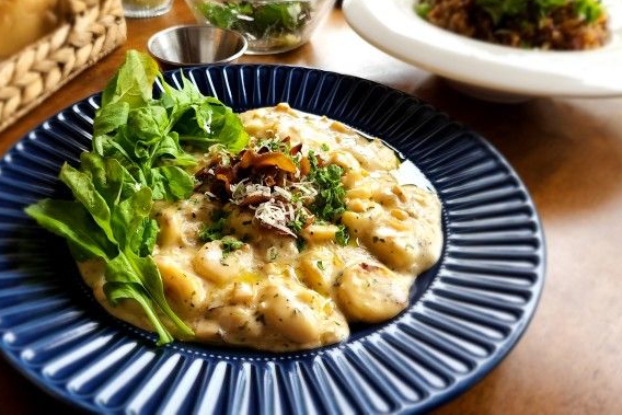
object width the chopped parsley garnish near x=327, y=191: 20 mm.
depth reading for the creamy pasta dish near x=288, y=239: 417 mm.
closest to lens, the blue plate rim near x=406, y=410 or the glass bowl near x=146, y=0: The blue plate rim.
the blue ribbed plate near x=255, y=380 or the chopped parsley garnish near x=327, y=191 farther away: The chopped parsley garnish.
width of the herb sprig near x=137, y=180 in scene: 65 mm.
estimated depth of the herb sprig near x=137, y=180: 424 mm.
